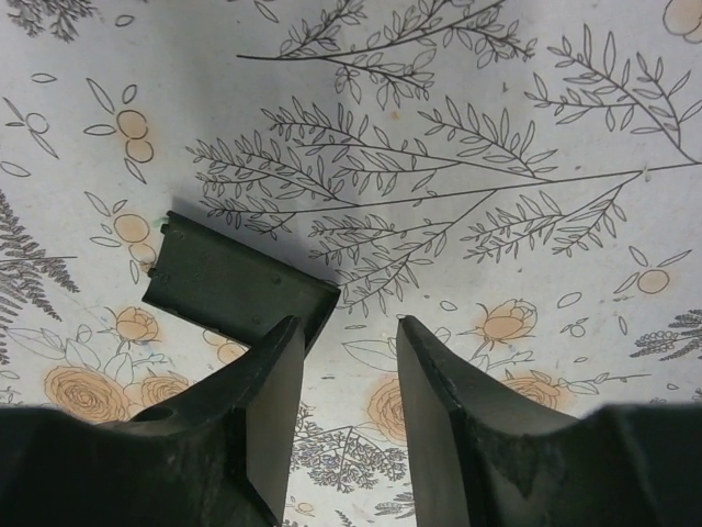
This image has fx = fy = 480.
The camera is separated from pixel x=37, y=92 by 142 millimeters.
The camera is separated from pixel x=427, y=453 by 92 millimeters.
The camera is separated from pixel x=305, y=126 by 138 millimeters.
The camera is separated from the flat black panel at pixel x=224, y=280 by 162 millimeters.
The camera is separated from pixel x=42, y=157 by 153 millimeters.
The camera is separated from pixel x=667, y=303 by 154 millimeters.
